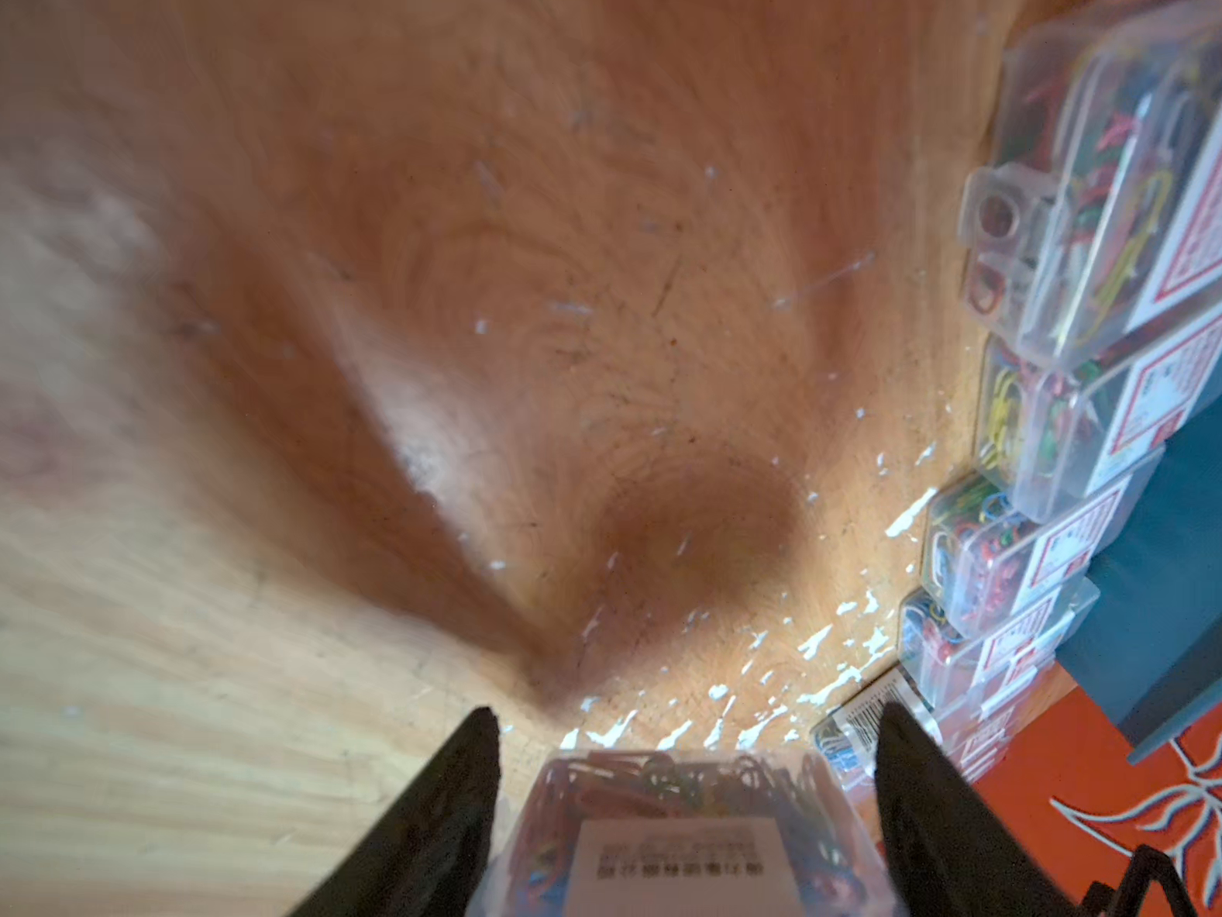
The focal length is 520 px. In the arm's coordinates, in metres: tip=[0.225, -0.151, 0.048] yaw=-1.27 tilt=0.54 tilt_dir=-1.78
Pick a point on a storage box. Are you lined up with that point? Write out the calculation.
Storage box: at (1172, 94)
Spot straight below the gripper: (623, 593)
Error right in the image ≈ 0.078 m
Error up in the image ≈ 0.086 m
Image right, in the arm's axes = (cos(yaw), sin(yaw)) = (cos(-1.27), sin(-1.27)) = (0.296, -0.955)
Image up, in the arm's axes = (-sin(yaw), cos(yaw)) = (0.955, 0.296)
Move = error right × image right + error up × image up = 0.078 × (0.296, -0.955) + 0.086 × (0.955, 0.296) = (0.105, -0.049) m
Goal = tip + move = (0.225, -0.151) + (0.105, -0.049) = (0.330, -0.200) m
Length of the move = √(0.105² + (-0.049)²) = 0.116 m
Lined up (within 0.02 m)? 0.116 ≥ 0.02, so no
